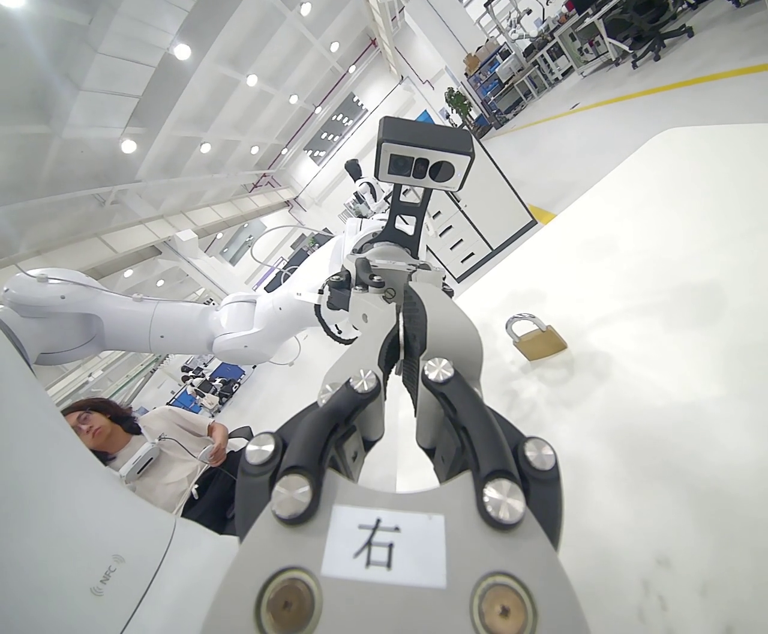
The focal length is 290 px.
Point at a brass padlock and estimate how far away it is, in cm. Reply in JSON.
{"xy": [537, 340], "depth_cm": 30.6}
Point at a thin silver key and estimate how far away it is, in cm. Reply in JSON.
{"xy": [401, 334], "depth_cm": 11.4}
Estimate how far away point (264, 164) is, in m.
5.88
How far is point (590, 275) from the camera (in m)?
0.34
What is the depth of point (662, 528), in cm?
15.1
